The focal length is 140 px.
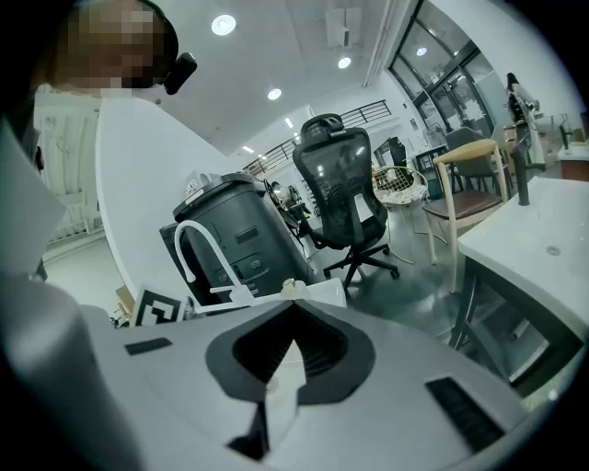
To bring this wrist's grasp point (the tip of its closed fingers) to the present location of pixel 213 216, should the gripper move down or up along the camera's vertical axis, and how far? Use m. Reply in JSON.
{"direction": "up", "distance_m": 0.139}

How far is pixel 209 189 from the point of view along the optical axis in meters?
0.593

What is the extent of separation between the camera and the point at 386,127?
4.062 meters

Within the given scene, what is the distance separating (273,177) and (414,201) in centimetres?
530.4

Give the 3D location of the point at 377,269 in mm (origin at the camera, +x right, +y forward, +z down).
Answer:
(695, 1036, 303)

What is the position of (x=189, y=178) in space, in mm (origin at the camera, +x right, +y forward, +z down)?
(-1566, 1703, -817)

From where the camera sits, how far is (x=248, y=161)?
555.2cm

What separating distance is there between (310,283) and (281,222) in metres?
0.443

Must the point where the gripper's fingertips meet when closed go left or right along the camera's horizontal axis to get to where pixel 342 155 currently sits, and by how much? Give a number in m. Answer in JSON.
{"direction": "right", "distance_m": 0.279}

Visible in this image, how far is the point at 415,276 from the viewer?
74.7 centimetres

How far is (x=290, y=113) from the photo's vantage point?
4632mm

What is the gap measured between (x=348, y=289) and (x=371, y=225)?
0.530m

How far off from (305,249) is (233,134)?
17.930 feet

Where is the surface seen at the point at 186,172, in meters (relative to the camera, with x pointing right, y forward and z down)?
(-1.697, 1.763, -0.950)

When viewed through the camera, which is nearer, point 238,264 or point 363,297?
point 238,264

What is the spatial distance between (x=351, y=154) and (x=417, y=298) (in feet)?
3.027

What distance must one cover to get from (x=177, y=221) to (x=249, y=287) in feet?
1.924

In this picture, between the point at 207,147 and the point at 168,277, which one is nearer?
the point at 168,277

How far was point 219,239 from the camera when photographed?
27.11 inches

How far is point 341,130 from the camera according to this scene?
609 millimetres

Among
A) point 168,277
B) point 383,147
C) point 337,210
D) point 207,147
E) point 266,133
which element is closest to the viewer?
point 168,277

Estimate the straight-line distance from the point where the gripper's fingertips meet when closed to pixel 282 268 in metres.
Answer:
0.661

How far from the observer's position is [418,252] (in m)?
0.931

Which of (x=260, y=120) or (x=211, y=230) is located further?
(x=260, y=120)

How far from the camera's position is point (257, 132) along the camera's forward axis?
16.080 ft

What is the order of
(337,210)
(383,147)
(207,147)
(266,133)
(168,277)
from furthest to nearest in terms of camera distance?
(266,133)
(383,147)
(207,147)
(337,210)
(168,277)

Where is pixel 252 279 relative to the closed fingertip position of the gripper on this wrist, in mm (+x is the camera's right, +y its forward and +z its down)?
(-221, 617, 202)
